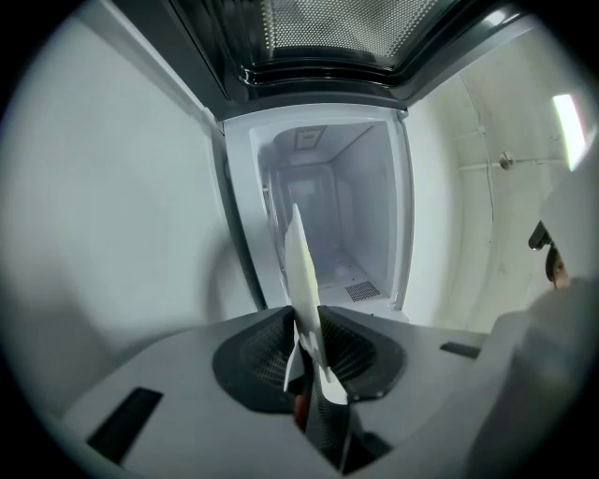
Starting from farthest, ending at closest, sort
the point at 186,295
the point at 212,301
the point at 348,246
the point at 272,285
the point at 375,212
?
1. the point at 348,246
2. the point at 375,212
3. the point at 272,285
4. the point at 212,301
5. the point at 186,295

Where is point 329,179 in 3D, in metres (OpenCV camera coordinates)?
(0.086, -0.183, 0.402)

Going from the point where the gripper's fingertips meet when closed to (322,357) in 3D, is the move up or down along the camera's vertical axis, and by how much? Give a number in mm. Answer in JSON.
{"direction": "down", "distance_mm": 35}

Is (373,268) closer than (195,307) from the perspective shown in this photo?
No

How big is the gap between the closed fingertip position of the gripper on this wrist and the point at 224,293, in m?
0.086

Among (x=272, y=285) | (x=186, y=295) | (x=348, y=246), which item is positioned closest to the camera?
(x=186, y=295)

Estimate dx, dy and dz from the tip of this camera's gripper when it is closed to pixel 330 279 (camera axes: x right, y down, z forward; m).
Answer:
(0.059, 0.037, 0.201)

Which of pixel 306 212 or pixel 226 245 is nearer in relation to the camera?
pixel 226 245

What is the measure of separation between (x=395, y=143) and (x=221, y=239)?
248mm

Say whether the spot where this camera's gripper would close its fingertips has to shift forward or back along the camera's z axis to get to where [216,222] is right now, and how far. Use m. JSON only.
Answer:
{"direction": "forward", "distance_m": 0.026}

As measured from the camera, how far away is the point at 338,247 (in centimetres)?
45.6

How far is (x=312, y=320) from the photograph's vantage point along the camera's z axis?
9.6 centimetres

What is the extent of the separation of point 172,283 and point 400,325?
0.451 feet

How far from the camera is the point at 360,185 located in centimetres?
27.6

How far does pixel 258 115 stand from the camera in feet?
0.398

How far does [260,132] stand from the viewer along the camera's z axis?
145mm

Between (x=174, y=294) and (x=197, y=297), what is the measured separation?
0.073ft

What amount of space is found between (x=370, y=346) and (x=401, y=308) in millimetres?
246

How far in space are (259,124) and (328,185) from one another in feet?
1.011

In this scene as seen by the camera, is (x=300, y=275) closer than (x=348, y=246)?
Yes

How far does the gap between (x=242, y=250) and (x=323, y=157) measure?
32.0 centimetres

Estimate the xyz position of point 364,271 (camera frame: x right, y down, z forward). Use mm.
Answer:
(146, 75, 307)

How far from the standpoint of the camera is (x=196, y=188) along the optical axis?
0.343ft

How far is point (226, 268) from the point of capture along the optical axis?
14.1 centimetres

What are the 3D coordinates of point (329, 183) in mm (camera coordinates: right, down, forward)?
(87, -169, 408)

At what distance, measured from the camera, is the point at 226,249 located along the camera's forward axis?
0.485 ft

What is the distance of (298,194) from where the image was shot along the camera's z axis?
16.38 inches
